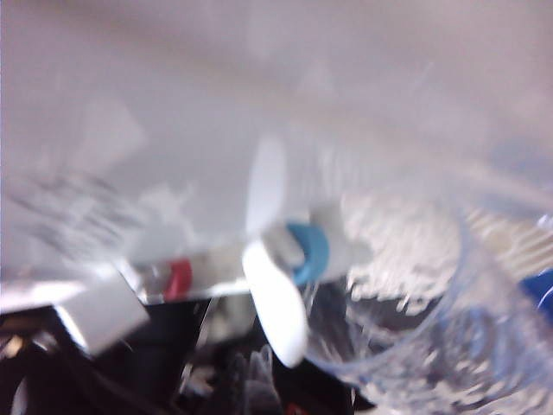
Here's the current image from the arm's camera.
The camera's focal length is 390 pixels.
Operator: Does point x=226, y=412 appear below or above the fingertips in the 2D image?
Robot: below
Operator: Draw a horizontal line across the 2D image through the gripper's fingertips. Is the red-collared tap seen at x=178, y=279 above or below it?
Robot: above
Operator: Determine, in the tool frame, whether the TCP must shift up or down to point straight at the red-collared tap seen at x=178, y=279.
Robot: down
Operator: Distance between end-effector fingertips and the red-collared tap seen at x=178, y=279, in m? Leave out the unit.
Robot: 0.132
